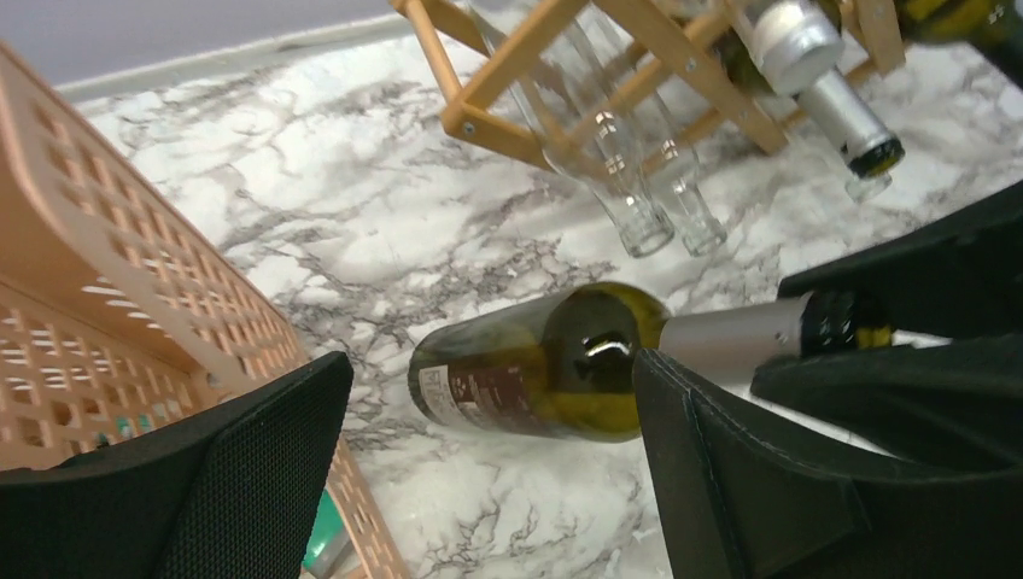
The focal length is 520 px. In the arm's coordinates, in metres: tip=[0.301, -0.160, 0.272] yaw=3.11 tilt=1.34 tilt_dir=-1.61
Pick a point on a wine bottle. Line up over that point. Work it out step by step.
Wine bottle: at (543, 374)
Where the gripper would land: (491, 480)
Gap right in the picture ≈ 0.021 m
Gap up in the picture ≈ 0.019 m
Picture right, in the arm's axes = (cos(yaw), sin(yaw)) = (cos(3.11), sin(3.11)) = (-1.000, 0.032)
Picture up, in the arm's axes = (-sin(yaw), cos(yaw)) = (-0.032, -1.000)
Move = gap right · picture right + gap up · picture up = 0.021 · (-1.000, 0.032) + 0.019 · (-0.032, -1.000) = (-0.022, -0.018) m
Goal = tip + move = (0.301, -0.160) + (-0.022, -0.018) = (0.279, -0.178) m
Distance to move = √((-0.022)² + (-0.018)²) = 0.028 m
Lined up before moving (within 0.02 m)? 0.028 ≥ 0.02, so no
